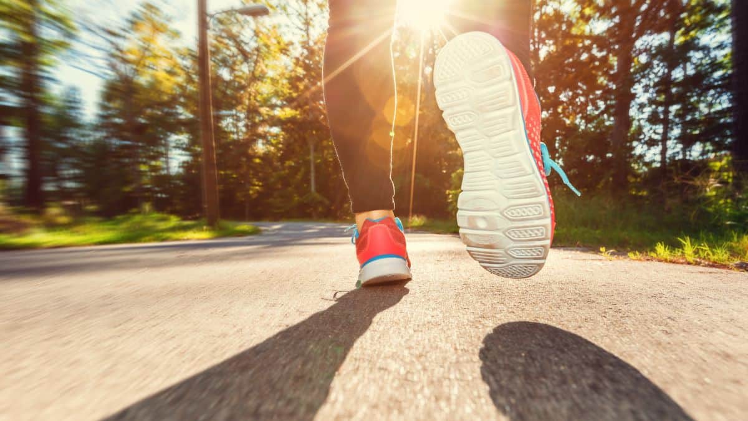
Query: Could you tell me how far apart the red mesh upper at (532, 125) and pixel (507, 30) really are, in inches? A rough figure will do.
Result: 5
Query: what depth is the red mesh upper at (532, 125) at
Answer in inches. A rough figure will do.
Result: 20
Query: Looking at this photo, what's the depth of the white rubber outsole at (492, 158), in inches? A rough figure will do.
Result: 20
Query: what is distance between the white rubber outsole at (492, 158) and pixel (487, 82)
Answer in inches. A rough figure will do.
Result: 3
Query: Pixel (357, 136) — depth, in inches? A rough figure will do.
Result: 23
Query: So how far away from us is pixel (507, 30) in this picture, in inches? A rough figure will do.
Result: 23
